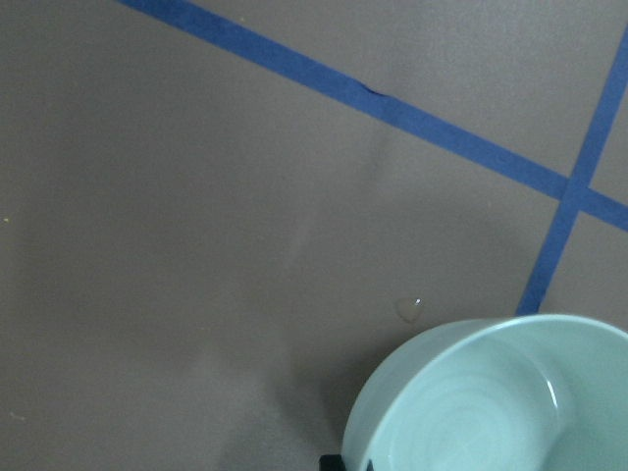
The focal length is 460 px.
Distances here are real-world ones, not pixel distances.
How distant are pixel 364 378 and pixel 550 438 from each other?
0.288 ft

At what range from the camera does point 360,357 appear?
0.179 m

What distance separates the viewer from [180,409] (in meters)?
0.171

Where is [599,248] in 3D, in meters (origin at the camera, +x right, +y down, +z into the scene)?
(0.120, 0.005, 0.191)

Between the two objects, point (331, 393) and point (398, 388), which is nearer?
point (398, 388)

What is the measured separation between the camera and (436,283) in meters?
0.181

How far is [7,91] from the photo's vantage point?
152 millimetres

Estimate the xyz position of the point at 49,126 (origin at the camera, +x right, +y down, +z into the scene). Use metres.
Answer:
(-0.090, -0.038, 0.155)

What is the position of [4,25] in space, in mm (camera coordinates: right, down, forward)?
(-103, -71, 150)

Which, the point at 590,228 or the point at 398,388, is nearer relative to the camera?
the point at 398,388

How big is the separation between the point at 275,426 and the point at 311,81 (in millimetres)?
131

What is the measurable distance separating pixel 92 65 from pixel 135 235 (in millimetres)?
60

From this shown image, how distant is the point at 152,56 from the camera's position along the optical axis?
15.8cm

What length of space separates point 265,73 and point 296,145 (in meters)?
0.028

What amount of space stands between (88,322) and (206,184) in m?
0.065

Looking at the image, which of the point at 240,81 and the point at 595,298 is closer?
the point at 240,81

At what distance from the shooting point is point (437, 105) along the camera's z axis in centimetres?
17.4

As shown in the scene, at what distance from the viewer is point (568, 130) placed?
183mm

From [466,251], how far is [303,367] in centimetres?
7.9

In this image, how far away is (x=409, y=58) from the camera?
0.560 feet

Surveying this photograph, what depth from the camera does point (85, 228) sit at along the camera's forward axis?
0.160 metres
